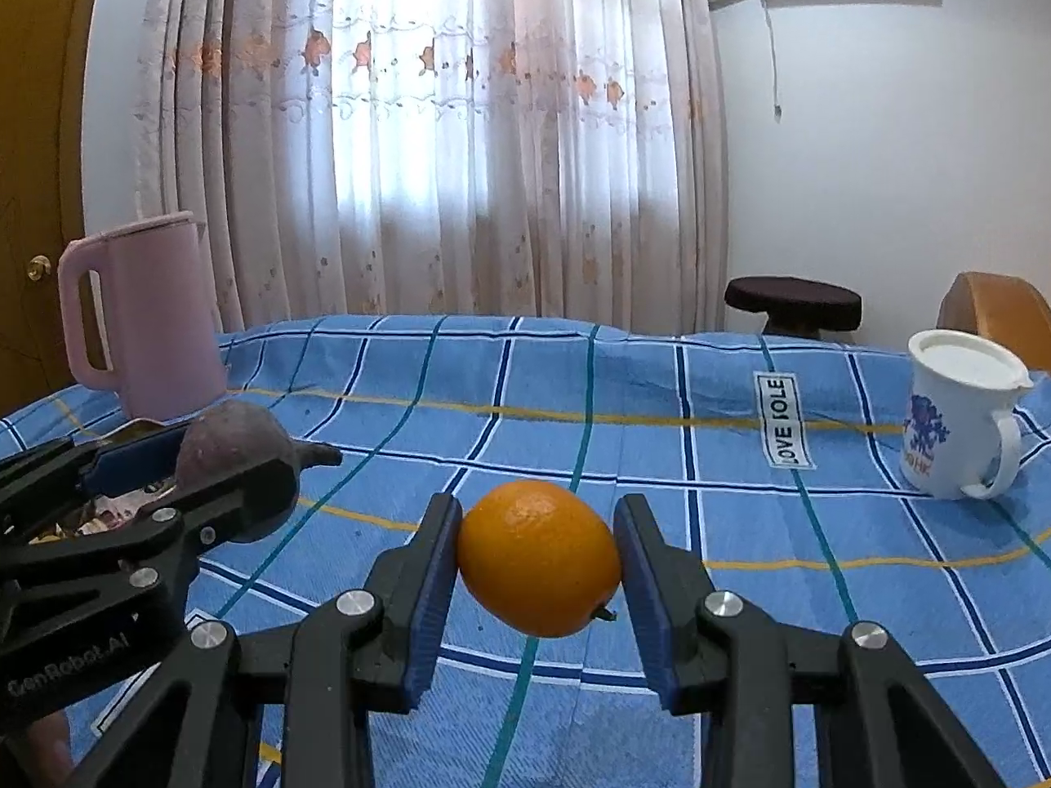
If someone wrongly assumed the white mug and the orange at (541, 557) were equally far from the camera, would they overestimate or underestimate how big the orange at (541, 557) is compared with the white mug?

Overestimate

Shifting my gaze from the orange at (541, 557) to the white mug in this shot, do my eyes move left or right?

Right

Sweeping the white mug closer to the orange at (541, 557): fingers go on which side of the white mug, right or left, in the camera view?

Right

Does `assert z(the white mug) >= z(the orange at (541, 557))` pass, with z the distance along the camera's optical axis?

Yes

